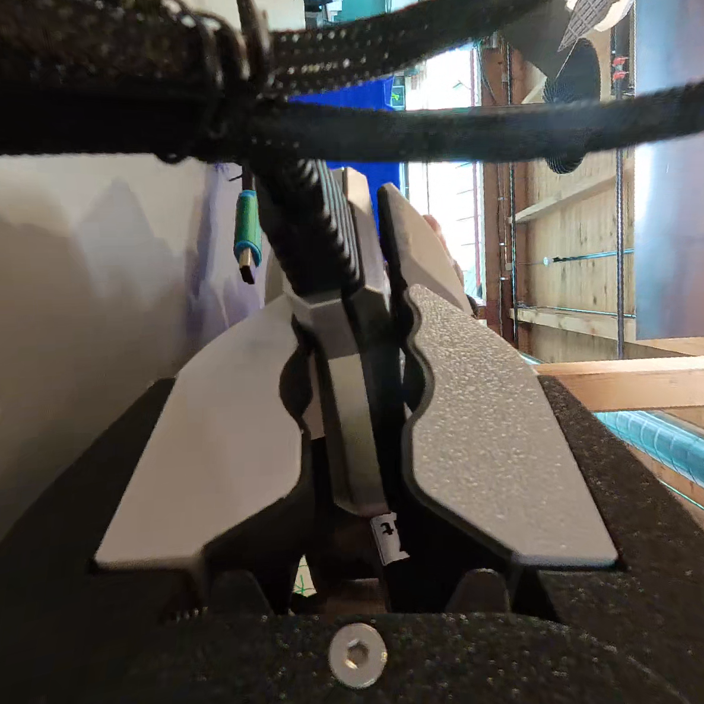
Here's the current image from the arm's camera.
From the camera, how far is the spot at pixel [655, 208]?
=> 198.9 cm
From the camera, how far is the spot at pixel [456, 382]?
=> 9.2 cm
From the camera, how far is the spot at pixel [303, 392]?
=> 10.8 cm
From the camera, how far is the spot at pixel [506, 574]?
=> 6.4 cm
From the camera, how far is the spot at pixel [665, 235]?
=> 200.0 cm
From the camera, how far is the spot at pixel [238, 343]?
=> 10.3 cm
